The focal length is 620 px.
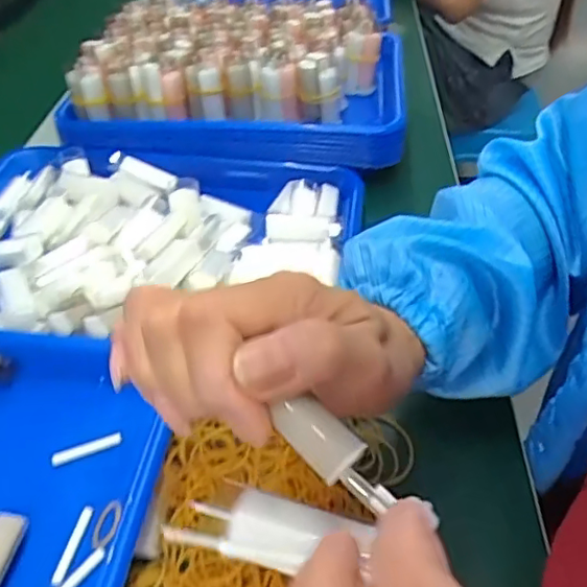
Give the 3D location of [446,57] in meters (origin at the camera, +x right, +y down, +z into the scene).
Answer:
(0.292, -0.450, 1.187)

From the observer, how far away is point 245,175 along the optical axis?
0.558m

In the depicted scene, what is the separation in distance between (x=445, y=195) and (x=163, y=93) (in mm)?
311

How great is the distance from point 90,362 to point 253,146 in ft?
0.844

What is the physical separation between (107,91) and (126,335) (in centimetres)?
40.2

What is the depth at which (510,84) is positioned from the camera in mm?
1253

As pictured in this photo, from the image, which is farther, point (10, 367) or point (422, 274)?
point (10, 367)

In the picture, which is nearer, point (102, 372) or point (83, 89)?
point (102, 372)

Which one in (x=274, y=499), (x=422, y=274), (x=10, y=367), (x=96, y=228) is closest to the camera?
(x=274, y=499)

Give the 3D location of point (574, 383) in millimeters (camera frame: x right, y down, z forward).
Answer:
(129, 41, 292)

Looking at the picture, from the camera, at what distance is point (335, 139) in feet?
1.793

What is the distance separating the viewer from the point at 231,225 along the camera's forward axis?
505mm

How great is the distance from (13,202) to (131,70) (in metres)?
0.157

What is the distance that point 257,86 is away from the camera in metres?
0.560

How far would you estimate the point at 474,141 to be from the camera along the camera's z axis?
4.138 feet

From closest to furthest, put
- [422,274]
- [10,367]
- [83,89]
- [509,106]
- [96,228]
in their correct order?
[422,274]
[10,367]
[96,228]
[83,89]
[509,106]

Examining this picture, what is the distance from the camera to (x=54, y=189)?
51.1 centimetres

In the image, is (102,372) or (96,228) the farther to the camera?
(96,228)

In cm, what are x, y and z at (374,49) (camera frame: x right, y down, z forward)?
(8.0, -24.0, 61.0)

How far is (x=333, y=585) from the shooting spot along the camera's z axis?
0.503ft

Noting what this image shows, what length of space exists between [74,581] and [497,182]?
30.7 cm

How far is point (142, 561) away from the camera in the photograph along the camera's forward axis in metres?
0.321

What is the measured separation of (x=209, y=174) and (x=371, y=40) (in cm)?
21.2
